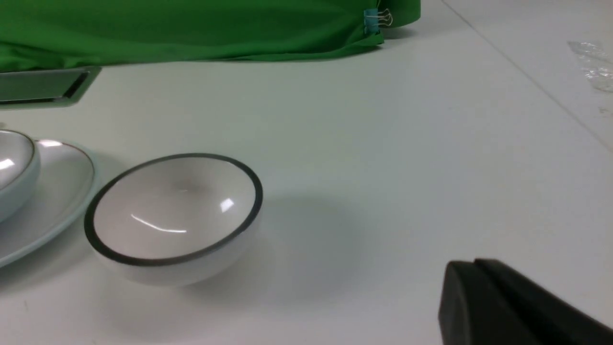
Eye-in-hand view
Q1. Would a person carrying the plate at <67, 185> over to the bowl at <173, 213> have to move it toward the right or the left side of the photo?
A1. right

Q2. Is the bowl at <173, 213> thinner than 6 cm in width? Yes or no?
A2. no

